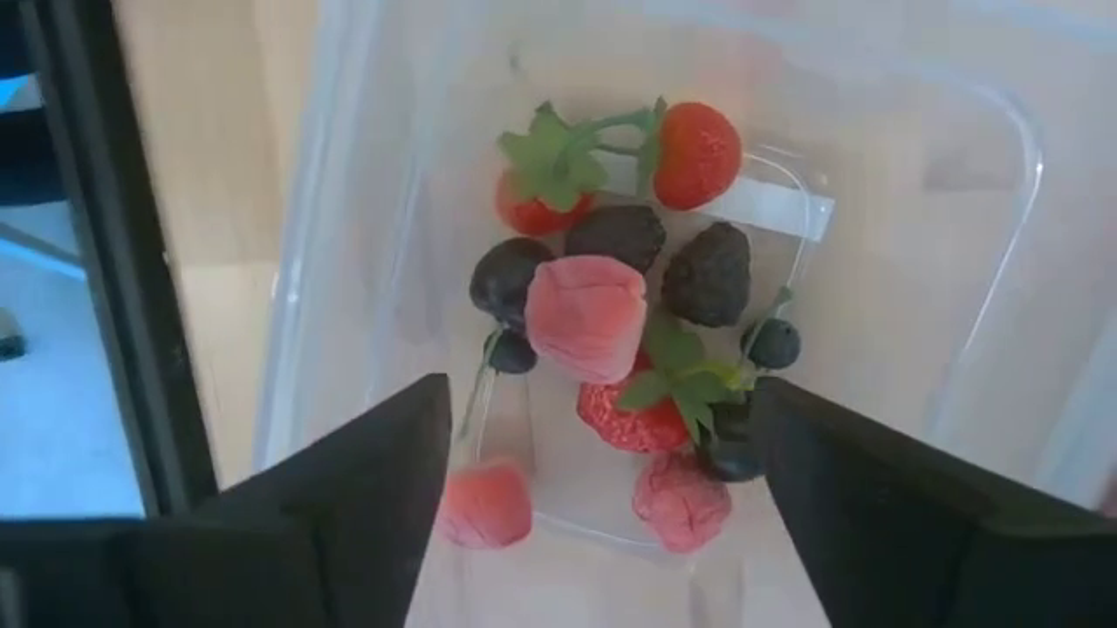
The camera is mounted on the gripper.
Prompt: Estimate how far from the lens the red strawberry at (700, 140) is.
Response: 13.5 centimetres

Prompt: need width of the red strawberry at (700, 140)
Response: 2.1 centimetres

